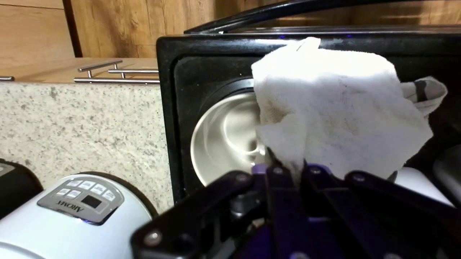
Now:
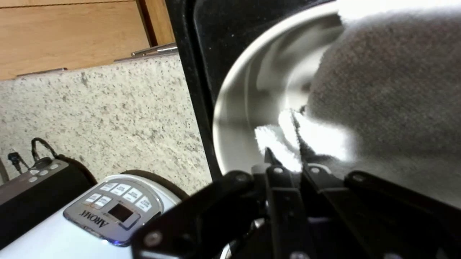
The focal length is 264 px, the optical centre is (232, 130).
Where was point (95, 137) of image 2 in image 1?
[52, 143]
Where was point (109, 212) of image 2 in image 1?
[82, 201]
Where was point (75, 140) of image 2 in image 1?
[25, 145]
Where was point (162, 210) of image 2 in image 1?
[123, 200]
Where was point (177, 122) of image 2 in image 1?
[140, 133]
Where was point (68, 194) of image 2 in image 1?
[13, 195]
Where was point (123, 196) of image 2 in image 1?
[90, 190]
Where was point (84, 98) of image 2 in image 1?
[48, 108]
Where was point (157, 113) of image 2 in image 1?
[124, 126]
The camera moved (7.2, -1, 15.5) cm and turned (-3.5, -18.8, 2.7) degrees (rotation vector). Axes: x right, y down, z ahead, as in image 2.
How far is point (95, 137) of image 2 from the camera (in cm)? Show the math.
Match in image 1: (52, 143)
Lens distortion: small
Without the rotation = (52, 143) rotated by (3.5, 18.8, -2.7) degrees = (159, 131)
Shift in x = 159 - 95 = 64 px
Pixels from centre = 159 - 232 = -73 px
Depth = (focal length * move right - pixels from centre * move ahead) / shift = (264 * 7.2 - (-73) * 15.5) / 64 = (1900.8 - (-1131.5)) / 64 = 3032.3 / 64 = 47.4 cm
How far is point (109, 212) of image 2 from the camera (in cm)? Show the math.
Match in image 1: (82, 201)
Lens distortion: small
Without the rotation = (82, 201) rotated by (3.5, 18.8, -2.7) degrees = (185, 181)
Shift in x = 185 - 109 = 76 px
Pixels from centre = 185 - 232 = -47 px
Depth = (focal length * move right - pixels from centre * move ahead) / shift = (264 * 7.2 - (-47) * 15.5) / 76 = (1900.8 - (-728.5)) / 76 = 2629.3 / 76 = 34.6 cm
